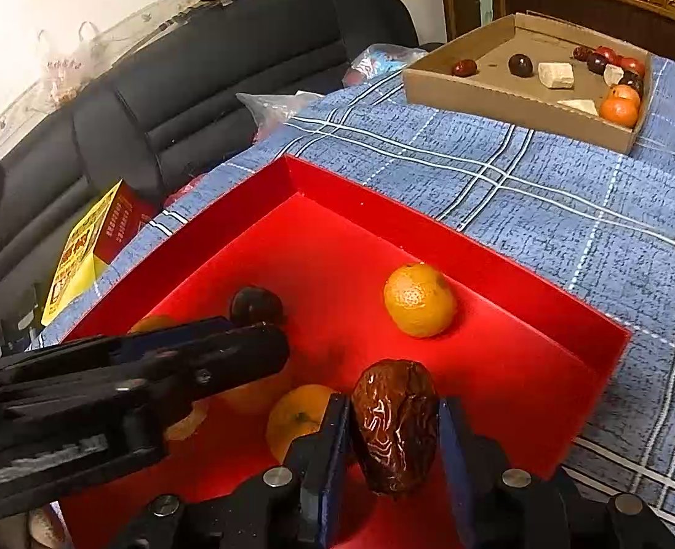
Give the pixel coordinates of a small orange mandarin. -> (298, 418)
Tell me the distance from the viewpoint to the wrinkled dark-brown dried date at pixel (395, 424). Use mm. Number only. -> 102
Give the pixel coordinates of a blue plaid tablecloth. -> (673, 276)
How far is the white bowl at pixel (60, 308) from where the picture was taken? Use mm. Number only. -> no white bowl in this image
